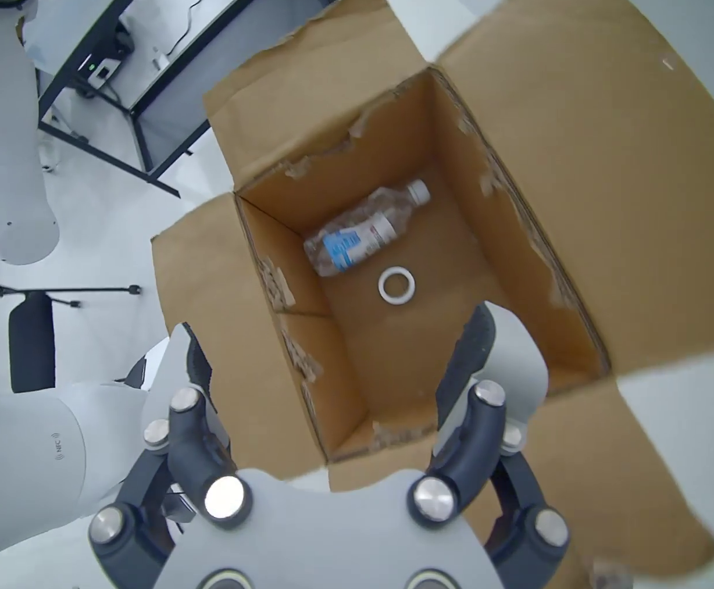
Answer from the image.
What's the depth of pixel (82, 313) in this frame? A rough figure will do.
about 1438 mm
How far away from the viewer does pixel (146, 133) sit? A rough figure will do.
about 962 mm
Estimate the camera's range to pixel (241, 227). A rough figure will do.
about 293 mm
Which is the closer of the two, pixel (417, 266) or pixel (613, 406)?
pixel (613, 406)
